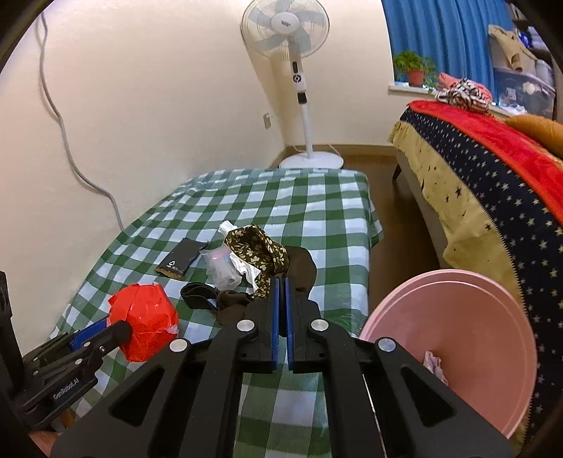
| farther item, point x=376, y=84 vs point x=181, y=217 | point x=376, y=84 |
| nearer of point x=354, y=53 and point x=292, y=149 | point x=354, y=53 |
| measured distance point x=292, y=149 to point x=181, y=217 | 119.2 centimetres |
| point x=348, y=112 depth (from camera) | 118.9 centimetres |
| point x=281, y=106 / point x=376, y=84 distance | 64.3 centimetres |
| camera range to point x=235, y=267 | 24.0 centimetres |
